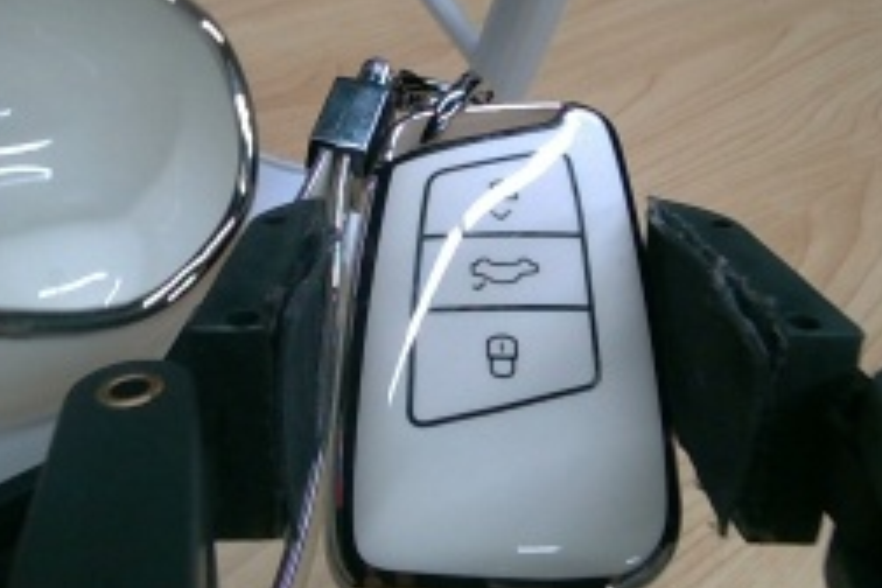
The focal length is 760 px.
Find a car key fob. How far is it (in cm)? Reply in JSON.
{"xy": [509, 467], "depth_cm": 8.3}
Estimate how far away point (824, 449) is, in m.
0.07
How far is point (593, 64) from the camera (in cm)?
37.4
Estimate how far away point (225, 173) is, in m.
0.21
